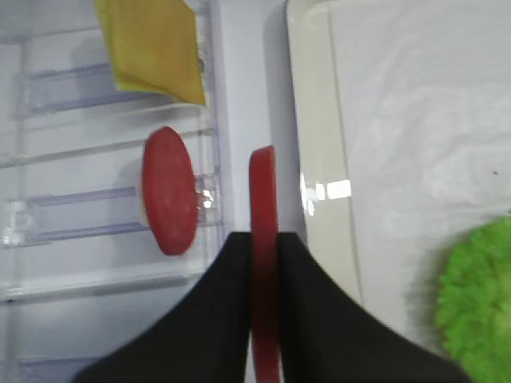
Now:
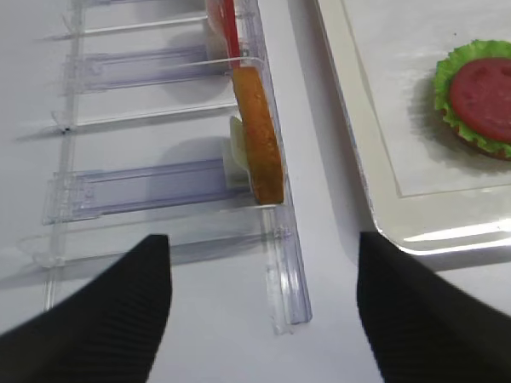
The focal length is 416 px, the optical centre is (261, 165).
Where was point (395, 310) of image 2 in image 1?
on the gripper
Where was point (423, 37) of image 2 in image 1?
[448, 174]
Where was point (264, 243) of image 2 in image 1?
out of view
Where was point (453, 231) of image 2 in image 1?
out of view
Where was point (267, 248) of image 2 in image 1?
out of view
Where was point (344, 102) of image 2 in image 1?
hidden
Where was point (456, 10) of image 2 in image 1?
[505, 125]
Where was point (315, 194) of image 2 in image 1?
out of view
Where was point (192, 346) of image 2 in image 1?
out of view
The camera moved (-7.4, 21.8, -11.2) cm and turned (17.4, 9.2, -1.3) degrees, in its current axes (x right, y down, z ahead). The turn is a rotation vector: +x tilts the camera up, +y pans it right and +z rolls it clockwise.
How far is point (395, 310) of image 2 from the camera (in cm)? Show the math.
Same point in image 1: it moves with the camera, so can't triangulate
Estimated depth ≈ 9.2 cm
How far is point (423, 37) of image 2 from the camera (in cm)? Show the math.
Same point in image 1: (448, 174)
Lens distortion: small
Corrected for the turn = (448, 174) rotated by (-17.4, -9.2, 1.3) degrees = (378, 305)
Shift in y = 305 - 37 = 268 px
Pixels from centre = 305 - 165 = 140 px
Depth = (focal length × move down - pixels from centre × move ahead) / shift = (416 × 21.8 - 140 × (-11.2)) / 268 = (9068.8 - (-1568)) / 268 = 10636.8 / 268 = 39.7 cm
